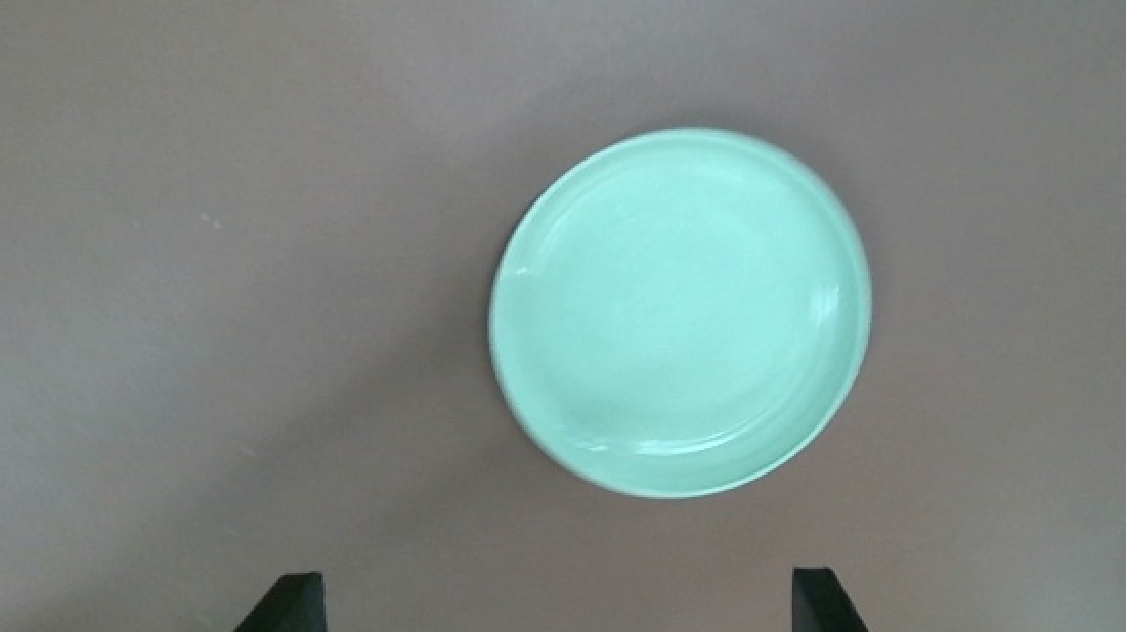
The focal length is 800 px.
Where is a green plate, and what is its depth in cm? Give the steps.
Location: (680, 318)
Opposite edges: (544, 449), (816, 178)
Apparent size = sqrt((816 - 544)^2 + (449 - 178)^2) = 384 px
True size: about 19.9 cm
Distance = focal length * true size / apparent size = 800 * 19.9 / 384 = 41.5 cm
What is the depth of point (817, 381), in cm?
43.4
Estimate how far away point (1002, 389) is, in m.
0.46
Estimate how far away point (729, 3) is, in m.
0.40
